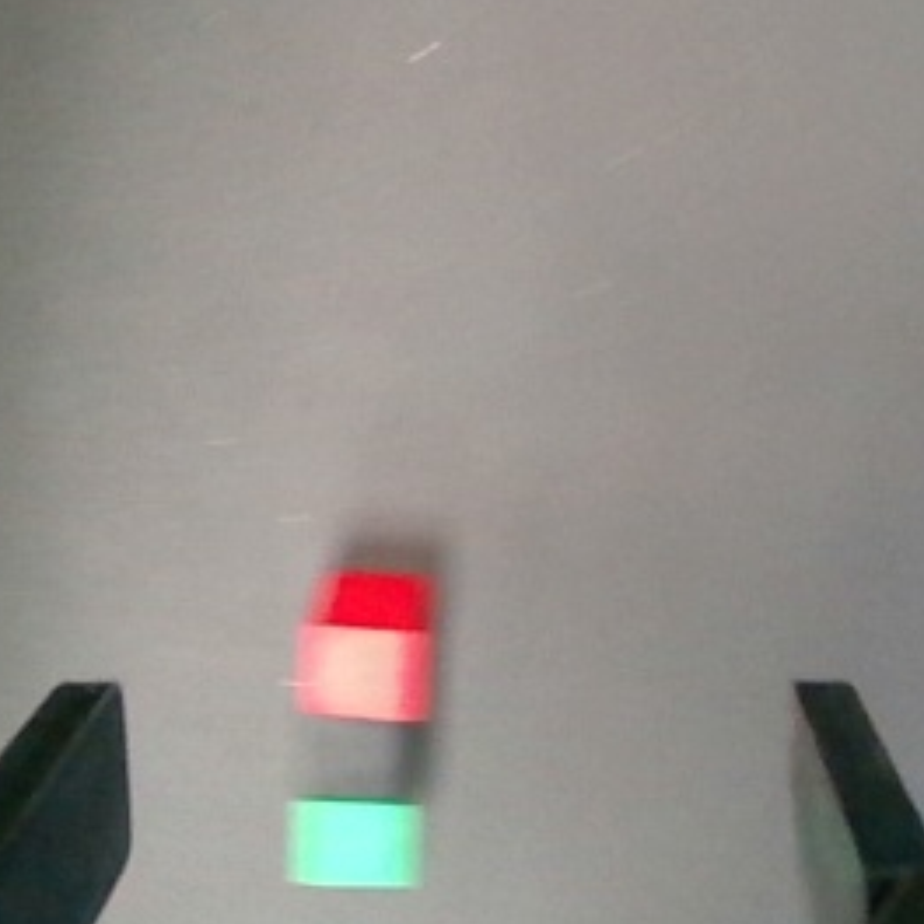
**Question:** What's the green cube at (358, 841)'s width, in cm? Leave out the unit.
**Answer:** 3.3

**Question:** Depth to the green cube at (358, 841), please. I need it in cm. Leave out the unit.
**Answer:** 47.9

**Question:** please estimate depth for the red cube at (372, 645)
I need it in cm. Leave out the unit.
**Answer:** 43.9

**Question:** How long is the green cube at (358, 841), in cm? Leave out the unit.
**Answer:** 4.8

